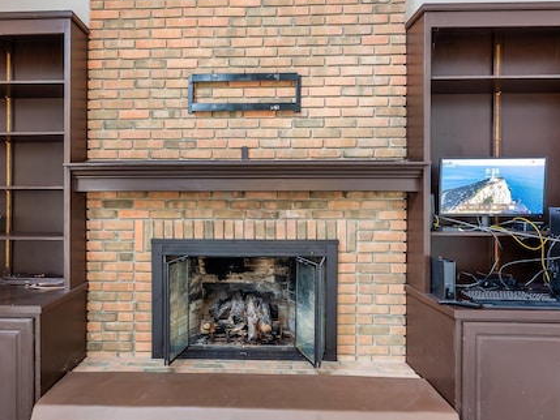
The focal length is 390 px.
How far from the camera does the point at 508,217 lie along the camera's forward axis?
2640 millimetres

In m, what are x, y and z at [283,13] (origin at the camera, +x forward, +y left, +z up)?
(2.47, -0.02, 1.25)

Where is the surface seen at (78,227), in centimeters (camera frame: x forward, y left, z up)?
(230, 125, -11)

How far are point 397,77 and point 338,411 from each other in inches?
77.0

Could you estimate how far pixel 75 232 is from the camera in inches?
88.4

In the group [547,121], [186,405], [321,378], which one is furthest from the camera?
[547,121]

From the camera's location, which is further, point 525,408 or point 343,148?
point 343,148

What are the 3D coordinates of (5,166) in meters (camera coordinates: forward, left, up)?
(2.42, 1.84, 0.29)

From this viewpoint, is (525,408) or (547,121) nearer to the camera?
(525,408)

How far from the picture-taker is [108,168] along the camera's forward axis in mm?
2127

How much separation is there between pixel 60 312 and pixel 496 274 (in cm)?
268

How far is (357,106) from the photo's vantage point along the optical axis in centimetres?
251

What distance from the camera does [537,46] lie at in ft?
8.68

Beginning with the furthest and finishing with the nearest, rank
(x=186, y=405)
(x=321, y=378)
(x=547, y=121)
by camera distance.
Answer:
1. (x=547, y=121)
2. (x=321, y=378)
3. (x=186, y=405)

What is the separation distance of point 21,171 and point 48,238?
0.63 meters

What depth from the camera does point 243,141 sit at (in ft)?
8.06

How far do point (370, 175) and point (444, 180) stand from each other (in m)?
0.46

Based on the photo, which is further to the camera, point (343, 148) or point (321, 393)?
point (343, 148)

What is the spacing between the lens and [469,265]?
2680 millimetres

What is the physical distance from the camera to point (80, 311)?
7.55ft

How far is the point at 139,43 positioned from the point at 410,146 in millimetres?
1826

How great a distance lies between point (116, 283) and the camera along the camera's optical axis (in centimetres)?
242

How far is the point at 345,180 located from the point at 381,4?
3.86ft
